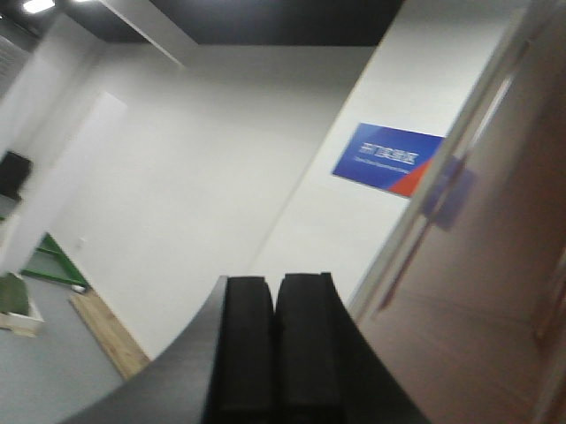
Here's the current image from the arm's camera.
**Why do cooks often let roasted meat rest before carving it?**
Resting helps the meat hold on to its juices when it is cut.

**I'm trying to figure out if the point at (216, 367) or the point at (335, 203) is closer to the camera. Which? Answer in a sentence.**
The point at (216, 367) is nearer the lens.

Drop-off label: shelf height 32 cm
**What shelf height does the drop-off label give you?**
The label gives a shelf height of 32 cm.

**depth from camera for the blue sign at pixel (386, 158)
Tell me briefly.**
Around 210 cm.

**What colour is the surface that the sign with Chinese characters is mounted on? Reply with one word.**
White

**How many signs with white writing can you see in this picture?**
Just one

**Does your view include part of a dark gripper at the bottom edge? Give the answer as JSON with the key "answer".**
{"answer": "yes"}

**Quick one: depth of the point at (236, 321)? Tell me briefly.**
Close to 9 cm.

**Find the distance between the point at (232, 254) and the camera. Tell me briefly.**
Maybe 319 cm.

